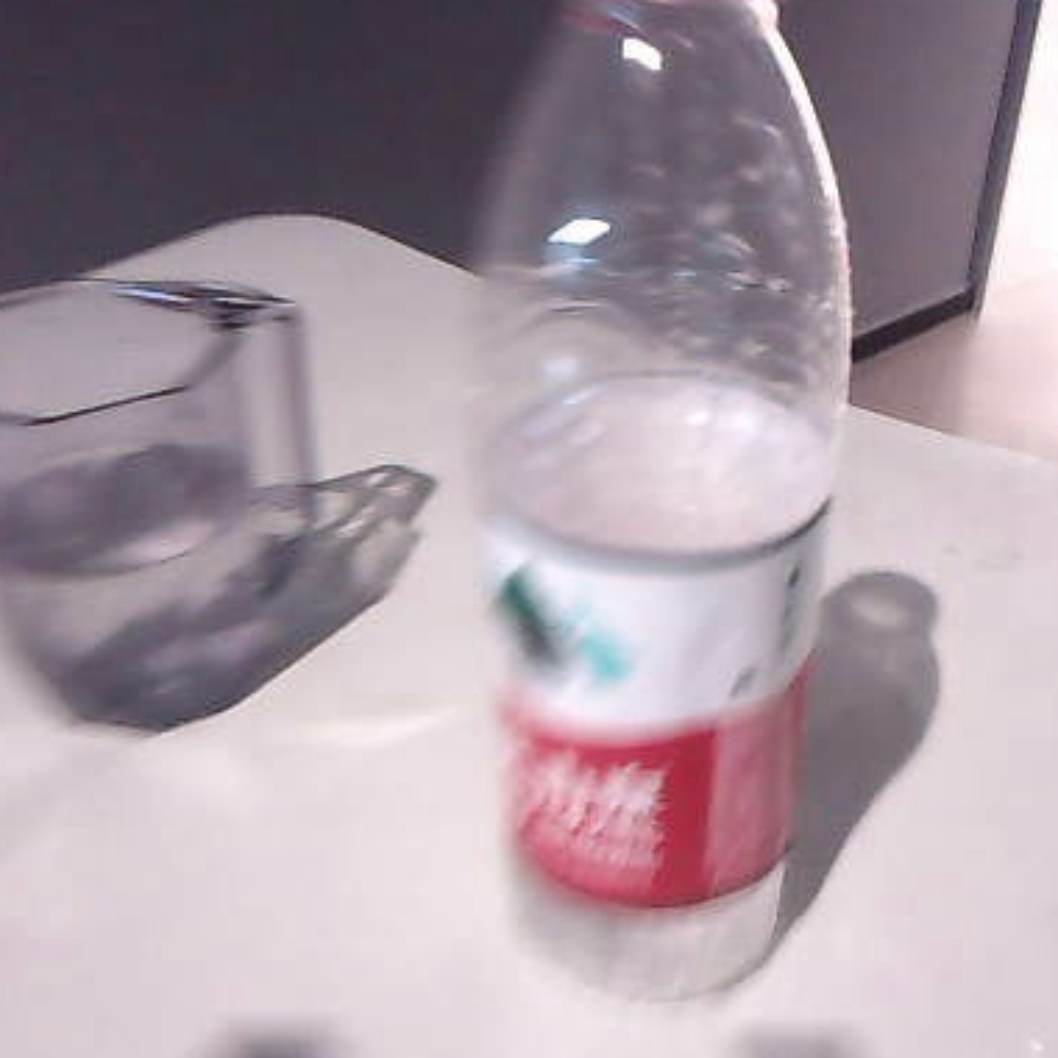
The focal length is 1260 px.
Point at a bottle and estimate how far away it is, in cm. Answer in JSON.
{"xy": [661, 346], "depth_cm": 19.0}
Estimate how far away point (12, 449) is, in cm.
28.8
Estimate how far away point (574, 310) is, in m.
0.19
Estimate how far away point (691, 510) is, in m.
0.20
